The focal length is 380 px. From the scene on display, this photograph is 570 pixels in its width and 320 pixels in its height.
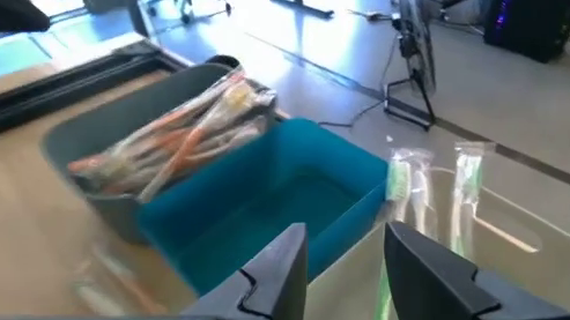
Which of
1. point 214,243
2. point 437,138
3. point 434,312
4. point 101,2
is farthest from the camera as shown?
point 101,2

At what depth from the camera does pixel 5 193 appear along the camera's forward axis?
0.43 m

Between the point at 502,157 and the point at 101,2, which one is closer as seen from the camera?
the point at 502,157

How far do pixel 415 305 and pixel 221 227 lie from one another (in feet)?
0.99

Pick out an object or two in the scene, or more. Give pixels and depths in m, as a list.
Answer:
- white bin (541, 258): 0.244 m

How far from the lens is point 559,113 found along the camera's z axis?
183.2 cm

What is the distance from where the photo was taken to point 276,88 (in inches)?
86.98

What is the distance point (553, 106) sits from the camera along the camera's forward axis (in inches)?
73.96

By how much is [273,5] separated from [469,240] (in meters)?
3.30

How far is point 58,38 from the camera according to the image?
2898 millimetres

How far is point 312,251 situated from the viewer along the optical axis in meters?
0.26

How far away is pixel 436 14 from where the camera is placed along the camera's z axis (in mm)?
2778

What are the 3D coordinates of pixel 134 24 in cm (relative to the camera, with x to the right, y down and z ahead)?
(-91.7, -83.1, 240.1)

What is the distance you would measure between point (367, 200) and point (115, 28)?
3.18 metres

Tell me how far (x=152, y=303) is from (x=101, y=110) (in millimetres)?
207

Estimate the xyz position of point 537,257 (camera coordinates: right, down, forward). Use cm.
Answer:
(17.8, 6.9, 24.8)

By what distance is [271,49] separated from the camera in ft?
8.56

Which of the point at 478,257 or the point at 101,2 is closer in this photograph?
the point at 478,257
